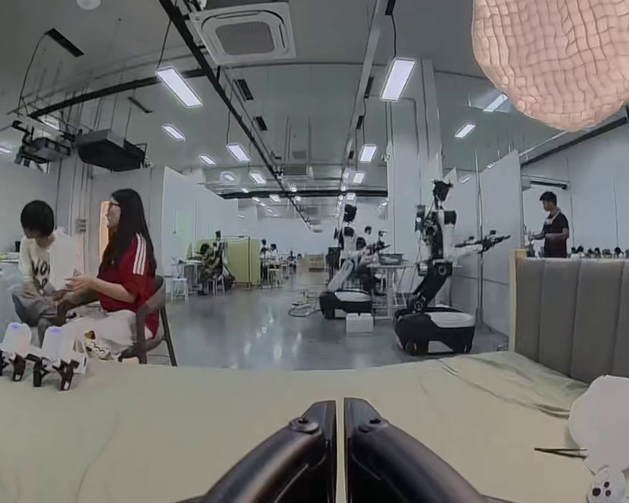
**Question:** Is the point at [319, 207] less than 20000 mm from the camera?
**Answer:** Yes

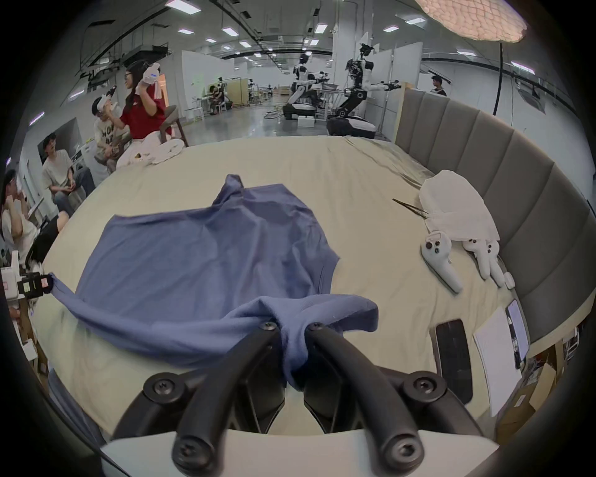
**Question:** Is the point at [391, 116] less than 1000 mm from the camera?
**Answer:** No

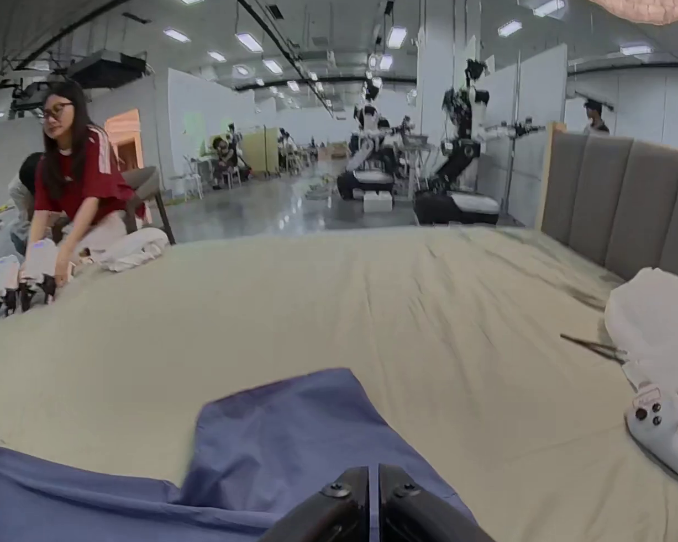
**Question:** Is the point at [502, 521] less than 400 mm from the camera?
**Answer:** Yes

